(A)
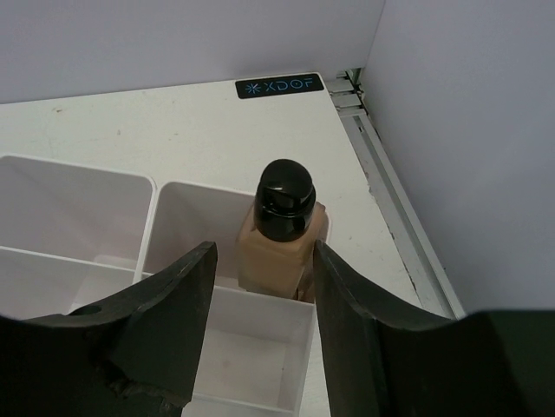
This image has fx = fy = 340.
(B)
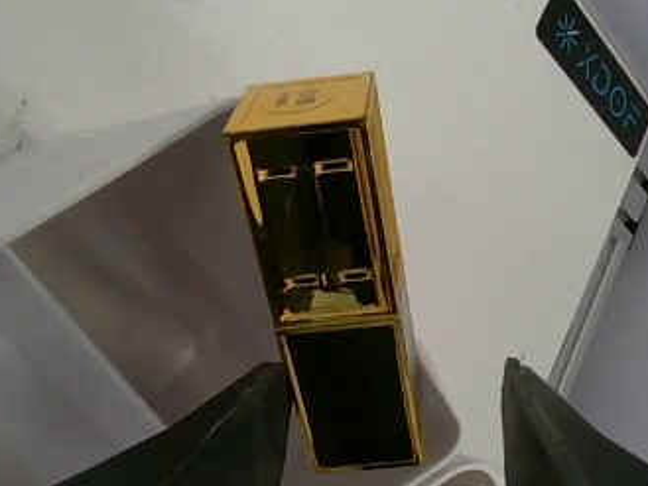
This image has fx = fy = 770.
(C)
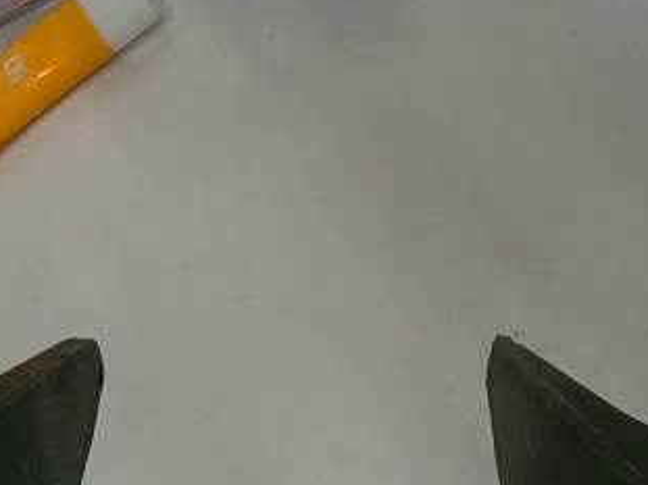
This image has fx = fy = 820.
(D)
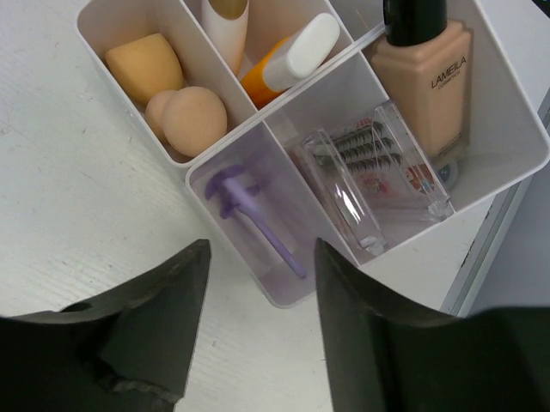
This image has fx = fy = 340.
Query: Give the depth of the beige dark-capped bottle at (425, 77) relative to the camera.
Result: 5.4 inches
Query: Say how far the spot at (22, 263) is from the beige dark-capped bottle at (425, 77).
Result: 10.2 inches
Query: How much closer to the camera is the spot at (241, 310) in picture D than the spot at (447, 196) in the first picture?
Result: 3.3 inches
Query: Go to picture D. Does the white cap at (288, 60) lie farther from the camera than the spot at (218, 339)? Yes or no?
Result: no
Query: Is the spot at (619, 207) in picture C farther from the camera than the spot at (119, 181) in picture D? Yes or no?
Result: yes
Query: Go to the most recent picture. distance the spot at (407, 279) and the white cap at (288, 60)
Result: 8.7 inches
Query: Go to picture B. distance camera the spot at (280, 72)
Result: 11.7 inches
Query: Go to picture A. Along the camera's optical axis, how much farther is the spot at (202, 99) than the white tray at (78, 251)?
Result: 5.3 inches
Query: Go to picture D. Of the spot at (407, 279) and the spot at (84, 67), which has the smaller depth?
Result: the spot at (84, 67)
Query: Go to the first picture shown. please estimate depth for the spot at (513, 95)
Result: 9.9 inches
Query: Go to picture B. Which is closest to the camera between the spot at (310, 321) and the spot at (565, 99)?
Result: the spot at (310, 321)
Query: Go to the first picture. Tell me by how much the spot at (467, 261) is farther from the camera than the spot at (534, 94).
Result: 3.2 inches
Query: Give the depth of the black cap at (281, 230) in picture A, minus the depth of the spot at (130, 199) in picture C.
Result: -9.2 inches
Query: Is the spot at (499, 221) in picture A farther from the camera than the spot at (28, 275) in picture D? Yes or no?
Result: yes
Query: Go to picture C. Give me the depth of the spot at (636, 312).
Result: 11.8 inches
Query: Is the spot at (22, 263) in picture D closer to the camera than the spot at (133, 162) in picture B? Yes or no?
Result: no
